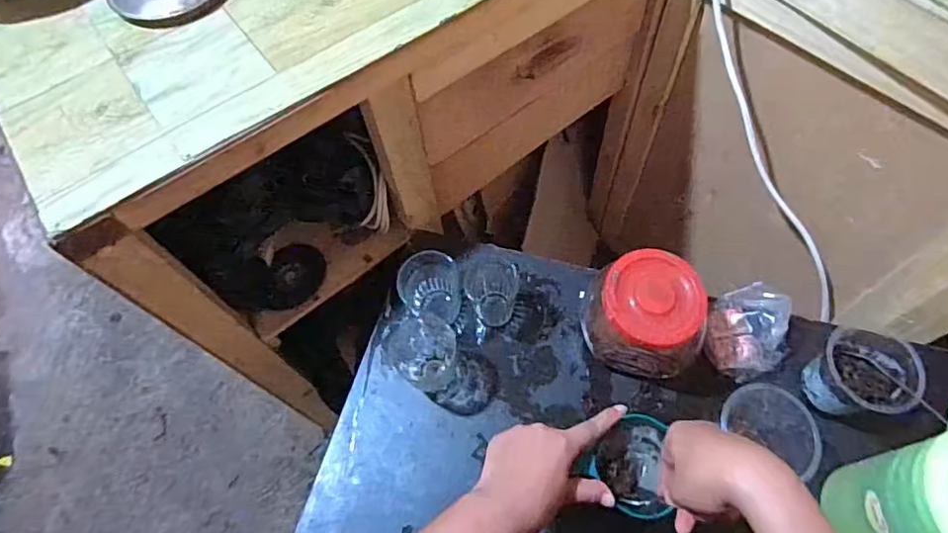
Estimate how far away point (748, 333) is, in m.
0.64
